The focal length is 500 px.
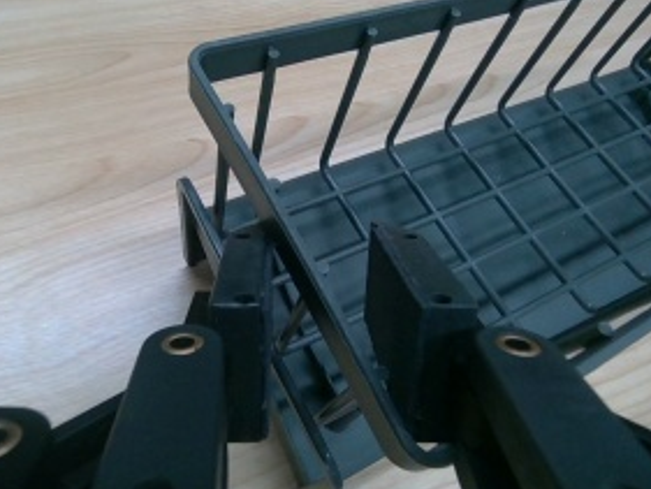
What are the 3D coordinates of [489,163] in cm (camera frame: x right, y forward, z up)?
(7.1, 22.7, 3.6)

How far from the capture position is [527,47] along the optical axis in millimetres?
307

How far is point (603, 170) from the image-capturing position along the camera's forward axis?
0.791 feet

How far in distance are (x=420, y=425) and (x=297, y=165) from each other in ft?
0.528

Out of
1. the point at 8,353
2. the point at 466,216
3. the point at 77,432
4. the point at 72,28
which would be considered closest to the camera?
the point at 77,432

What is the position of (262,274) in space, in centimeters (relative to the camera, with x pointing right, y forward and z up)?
(-1.1, 8.6, -0.5)

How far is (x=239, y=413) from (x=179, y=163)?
15.6cm

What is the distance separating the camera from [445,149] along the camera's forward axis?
0.738 feet

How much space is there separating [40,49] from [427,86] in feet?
0.638

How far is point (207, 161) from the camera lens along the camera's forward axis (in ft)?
0.712

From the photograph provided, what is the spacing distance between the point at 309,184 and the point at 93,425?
0.151 metres

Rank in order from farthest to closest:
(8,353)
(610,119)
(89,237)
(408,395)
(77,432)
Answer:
(610,119) → (89,237) → (8,353) → (408,395) → (77,432)

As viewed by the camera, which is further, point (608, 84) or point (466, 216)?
point (608, 84)

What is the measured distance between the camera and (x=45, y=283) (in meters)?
0.175

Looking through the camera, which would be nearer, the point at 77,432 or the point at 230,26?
the point at 77,432

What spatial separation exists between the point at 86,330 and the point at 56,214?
5.0 centimetres

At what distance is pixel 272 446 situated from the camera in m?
0.170

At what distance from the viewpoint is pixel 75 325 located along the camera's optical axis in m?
0.171

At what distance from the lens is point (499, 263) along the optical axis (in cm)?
20.2

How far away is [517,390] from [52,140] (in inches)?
8.18

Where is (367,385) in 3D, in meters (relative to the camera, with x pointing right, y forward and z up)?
(0.007, 0.086, -0.024)

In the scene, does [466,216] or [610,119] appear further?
[610,119]

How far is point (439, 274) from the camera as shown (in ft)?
0.285
